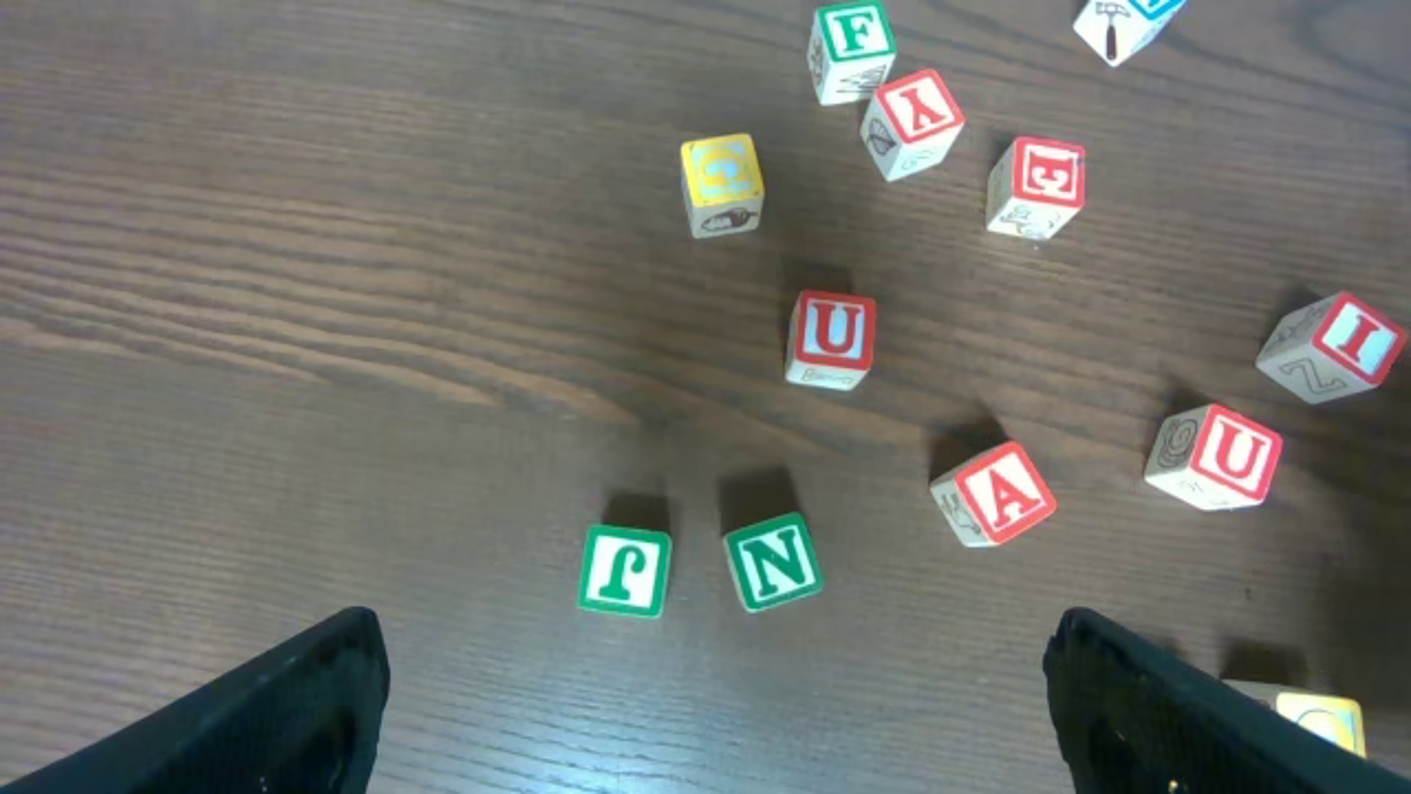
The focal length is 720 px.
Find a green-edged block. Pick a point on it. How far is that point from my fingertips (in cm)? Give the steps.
Where the fingertips would meet: pixel (703, 651), depth ≈ 9.5 cm
Green-edged block: pixel (777, 572), depth ≈ 25.6 cm
Ahead = object depth - fingertip depth = 25.6 - 9.5 = 16.1 cm
Right of the fingertips ≈ 2.5 cm
Down from the fingertips ≈ 2.8 cm
Straight-line distance = √(ahead² + right² + down²) = √(16.1² + 2.5² + 2.8²) = 16.5 cm
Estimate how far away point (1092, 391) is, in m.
0.307
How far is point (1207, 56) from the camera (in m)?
0.349
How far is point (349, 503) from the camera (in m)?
0.288
